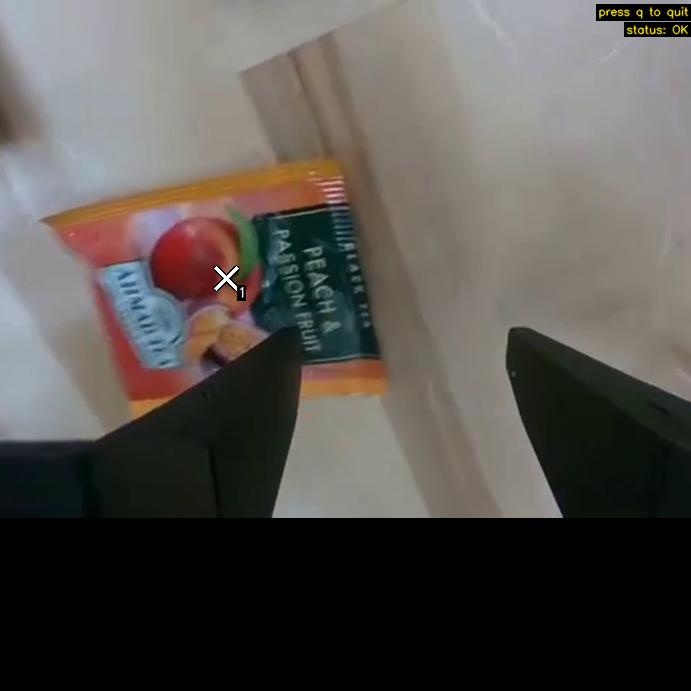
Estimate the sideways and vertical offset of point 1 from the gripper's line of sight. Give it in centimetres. 4.3 cm left, 1.1 cm up
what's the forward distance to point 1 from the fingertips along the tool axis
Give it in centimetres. about 1.1 cm
